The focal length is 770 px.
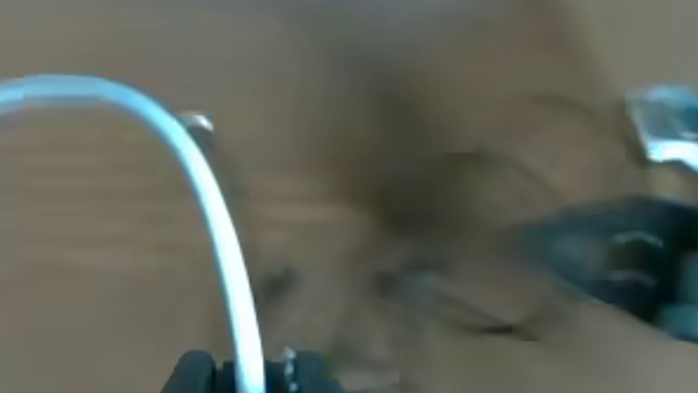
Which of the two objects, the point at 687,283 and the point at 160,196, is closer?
the point at 687,283

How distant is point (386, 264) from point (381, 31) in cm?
24.7

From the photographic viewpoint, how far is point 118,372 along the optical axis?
1.340ft

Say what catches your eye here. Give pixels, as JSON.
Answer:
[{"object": "white cable", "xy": [219, 224]}]

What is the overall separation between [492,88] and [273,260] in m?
0.404

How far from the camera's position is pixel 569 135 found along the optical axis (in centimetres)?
91.2

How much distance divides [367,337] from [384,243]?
0.276 ft

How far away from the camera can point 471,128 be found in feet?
2.529

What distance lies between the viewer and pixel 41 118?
43.3 cm

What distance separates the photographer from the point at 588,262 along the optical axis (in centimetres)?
44.4

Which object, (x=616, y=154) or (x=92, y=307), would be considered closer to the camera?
(x=92, y=307)

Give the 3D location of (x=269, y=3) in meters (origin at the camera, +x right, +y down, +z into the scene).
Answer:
(-0.068, -0.162, 0.626)

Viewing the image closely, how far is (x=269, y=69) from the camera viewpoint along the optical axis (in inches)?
23.35

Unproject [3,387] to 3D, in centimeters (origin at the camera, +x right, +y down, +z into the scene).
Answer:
(-16.9, 9.3, 36.3)

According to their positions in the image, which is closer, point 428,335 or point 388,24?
point 428,335

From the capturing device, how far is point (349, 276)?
1.853ft

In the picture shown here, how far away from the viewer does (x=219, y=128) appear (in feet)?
1.745

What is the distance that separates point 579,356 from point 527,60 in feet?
1.176
